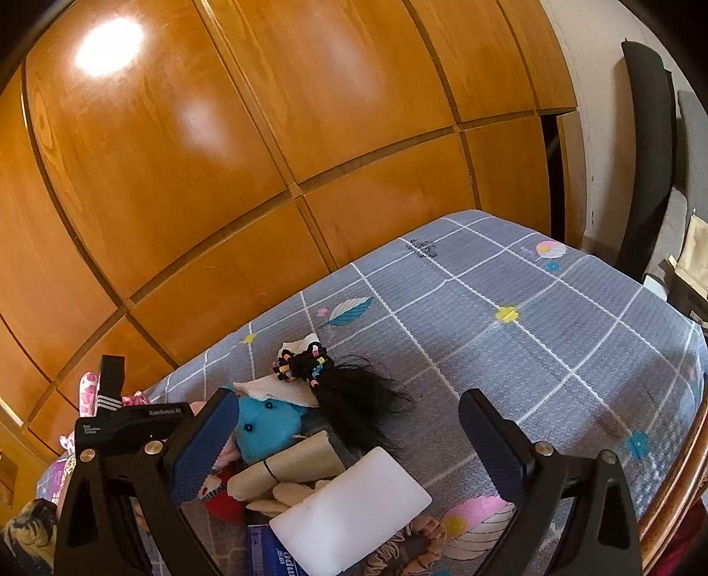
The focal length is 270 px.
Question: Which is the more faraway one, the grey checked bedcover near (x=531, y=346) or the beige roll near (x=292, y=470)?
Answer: the grey checked bedcover

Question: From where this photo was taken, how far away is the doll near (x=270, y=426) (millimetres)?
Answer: 223 mm

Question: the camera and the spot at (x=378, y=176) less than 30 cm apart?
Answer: no

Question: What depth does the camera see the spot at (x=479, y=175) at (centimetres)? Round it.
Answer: 52 cm

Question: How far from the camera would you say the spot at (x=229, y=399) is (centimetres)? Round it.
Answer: 10 cm

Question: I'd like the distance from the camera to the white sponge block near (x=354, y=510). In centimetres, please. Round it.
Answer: 14 cm

